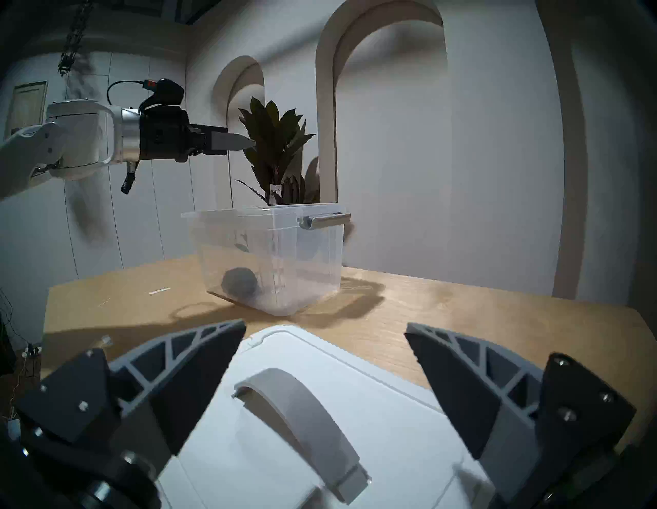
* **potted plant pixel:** <275, 142>
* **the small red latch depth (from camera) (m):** No small red latch in this image.
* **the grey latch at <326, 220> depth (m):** 0.35
